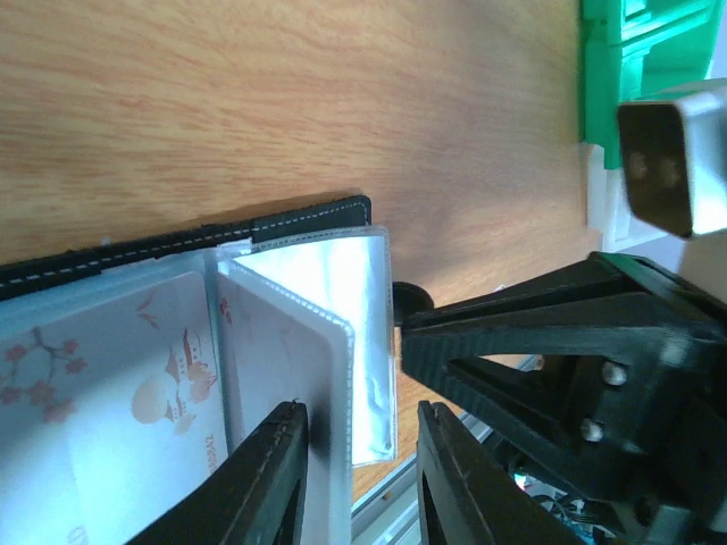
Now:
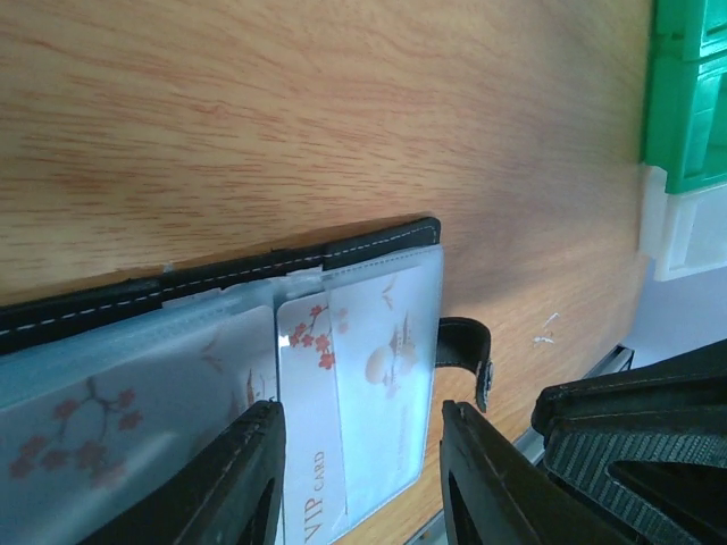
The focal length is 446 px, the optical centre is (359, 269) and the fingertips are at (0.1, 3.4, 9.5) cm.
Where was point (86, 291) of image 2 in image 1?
[31, 260]
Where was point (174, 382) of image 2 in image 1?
[114, 335]
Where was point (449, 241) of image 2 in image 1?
[380, 216]
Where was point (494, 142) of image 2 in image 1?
[419, 125]
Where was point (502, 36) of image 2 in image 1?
[418, 28]
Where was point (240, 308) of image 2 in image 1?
[172, 274]
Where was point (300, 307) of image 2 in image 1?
[231, 274]
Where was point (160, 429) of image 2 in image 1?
[104, 375]
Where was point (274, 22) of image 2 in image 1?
[188, 25]
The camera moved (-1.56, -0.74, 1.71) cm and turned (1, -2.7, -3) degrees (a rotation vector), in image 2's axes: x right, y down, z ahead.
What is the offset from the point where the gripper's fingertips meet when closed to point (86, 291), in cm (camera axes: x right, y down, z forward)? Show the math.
In image 1: (31, 260)
Lens distortion: small
Without the rotation = (31, 260) rotated by (-1, 2.7, 3) degrees = (63, 252)
Shift in y = 252 - 291 = -39 px
Pixels from centre = 252 - 269 = -17 px
Depth = (focal length × move down - pixels from centre × move ahead) / shift = (446 × (-0.74) - (-17) × 1.71) / (-39) = (-330.04 - (-29.07)) / (-39) = -300.97 / (-39) = 7.7 cm
Right of the camera = (x - centre x) × depth / focal length = (86 - 359) × 7.7 / 446 = -4.7 cm
Down from the camera = (y - centre y) × depth / focal length = (291 - 269) × 7.7 / 446 = 0.4 cm
Offset = (right, down, depth) - fingertips = (-4.7, 0.4, 7.7) - (0.1, 3.4, 9.5) = (-4.8, -3.0, -1.8) cm
Between the fingers? no
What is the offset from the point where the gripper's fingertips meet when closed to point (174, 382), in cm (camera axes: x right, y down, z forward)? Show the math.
In image 1: (114, 335)
Lens distortion: small
Without the rotation = (114, 335) rotated by (-1, 2.7, 3) degrees = (137, 329)
Shift in y = 329 - 382 = -53 px
Pixels from centre = 329 - 269 = 60 px
Depth = (focal length × move down - pixels from centre × move ahead) / shift = (446 × (-0.74) - 60 × 1.71) / (-53) = (-330.04 - 102.6) / (-53) = -432.64 / (-53) = 8.2 cm
Right of the camera = (x - centre x) × depth / focal length = (174 - 359) × 8.2 / 446 = -3.4 cm
Down from the camera = (y - centre y) × depth / focal length = (382 - 269) × 8.2 / 446 = 2.1 cm
Offset = (right, down, depth) - fingertips = (-3.4, 2.1, 8.2) - (0.1, 3.4, 9.5) = (-3.5, -1.3, -1.3) cm
Between the fingers? maybe
